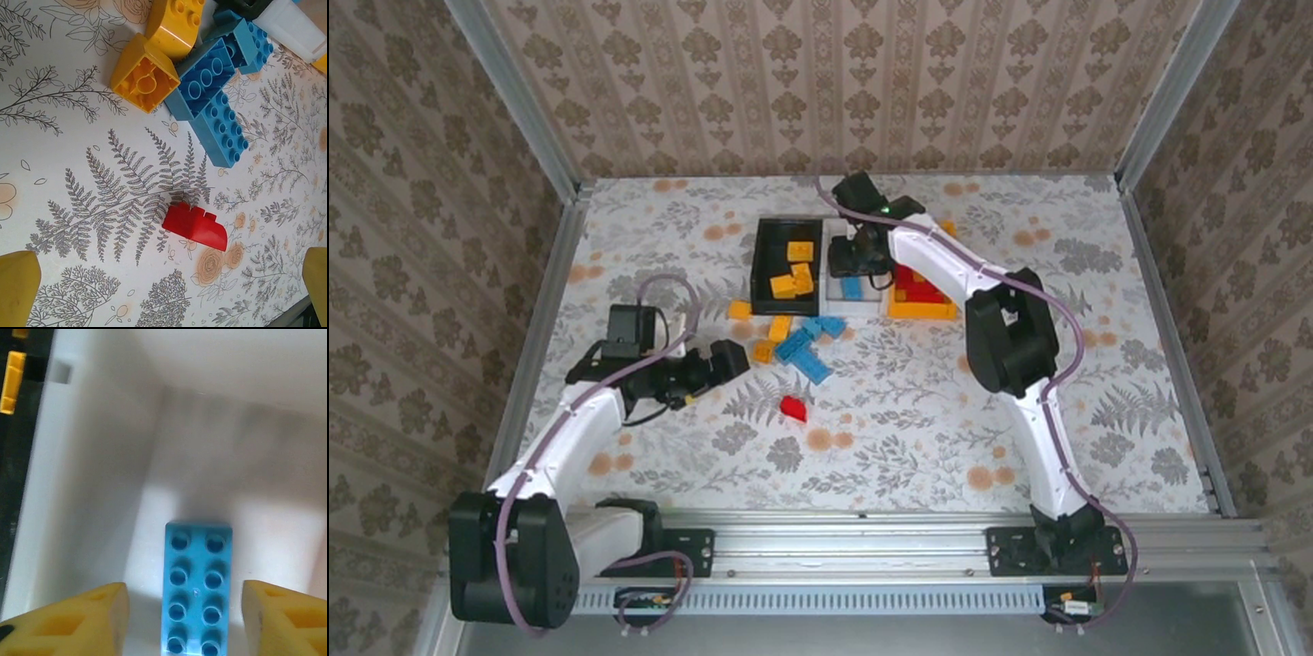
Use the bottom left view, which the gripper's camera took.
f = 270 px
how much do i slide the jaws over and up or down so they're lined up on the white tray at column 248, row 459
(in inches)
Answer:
1.4 to the right / 1.1 up
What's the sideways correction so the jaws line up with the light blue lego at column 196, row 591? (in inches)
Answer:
0.2 to the right
